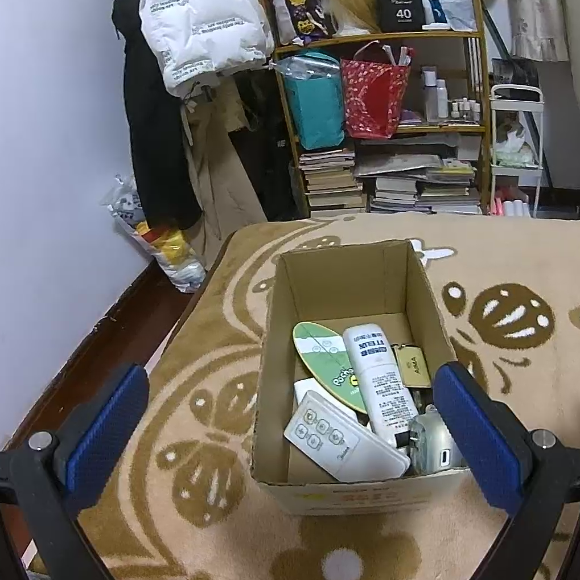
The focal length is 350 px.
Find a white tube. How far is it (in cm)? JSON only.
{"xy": [379, 377], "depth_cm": 29.4}
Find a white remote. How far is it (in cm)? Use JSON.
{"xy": [342, 439], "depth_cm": 25.4}
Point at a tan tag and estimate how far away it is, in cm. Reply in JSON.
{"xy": [412, 363], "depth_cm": 30.8}
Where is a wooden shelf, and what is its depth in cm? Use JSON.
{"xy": [481, 81], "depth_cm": 91.2}
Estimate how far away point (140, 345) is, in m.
1.172
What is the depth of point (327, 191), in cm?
123.9
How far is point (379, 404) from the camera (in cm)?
27.4
